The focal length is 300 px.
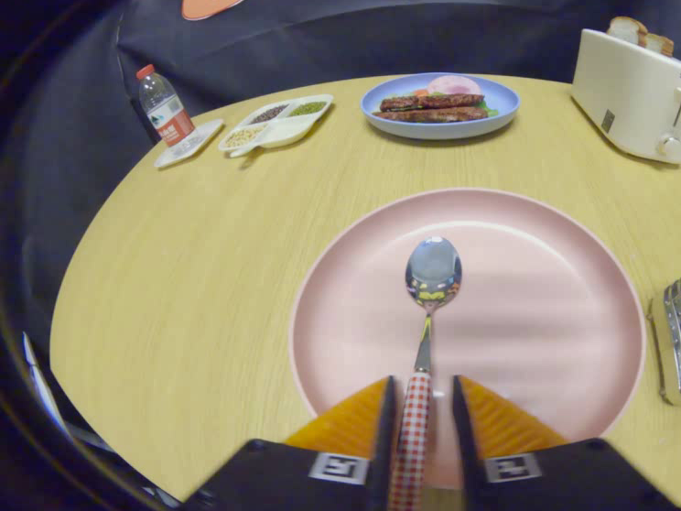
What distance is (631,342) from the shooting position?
3.59 inches

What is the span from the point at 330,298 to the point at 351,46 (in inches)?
23.89

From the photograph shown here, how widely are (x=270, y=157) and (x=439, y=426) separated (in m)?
0.341

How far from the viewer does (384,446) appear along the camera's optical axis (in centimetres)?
8.0

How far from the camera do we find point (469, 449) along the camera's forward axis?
0.071 m

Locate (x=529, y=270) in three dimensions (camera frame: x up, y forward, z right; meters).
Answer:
(-0.011, 0.152, 0.113)

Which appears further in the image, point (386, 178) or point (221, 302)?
point (386, 178)

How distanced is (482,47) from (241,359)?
0.689 m

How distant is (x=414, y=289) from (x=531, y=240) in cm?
8.7

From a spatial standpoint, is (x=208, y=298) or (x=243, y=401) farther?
(x=208, y=298)

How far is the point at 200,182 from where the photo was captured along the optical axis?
0.347 meters

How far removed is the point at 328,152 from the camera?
30.5cm

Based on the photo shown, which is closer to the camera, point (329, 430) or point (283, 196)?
point (329, 430)

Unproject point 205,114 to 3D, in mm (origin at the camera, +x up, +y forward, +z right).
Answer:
(377, 591, -371)

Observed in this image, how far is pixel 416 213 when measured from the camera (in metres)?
0.188

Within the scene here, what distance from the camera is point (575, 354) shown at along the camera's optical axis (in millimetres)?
112

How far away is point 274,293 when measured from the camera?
0.672 ft

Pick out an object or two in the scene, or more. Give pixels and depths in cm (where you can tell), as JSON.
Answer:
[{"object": "small water bottle", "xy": [167, 107]}, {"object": "tabletop", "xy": [204, 238], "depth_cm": 27.0}, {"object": "cream toaster", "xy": [643, 96], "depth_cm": 12.4}, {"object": "divided snack tray", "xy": [276, 124], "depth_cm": 35.9}]
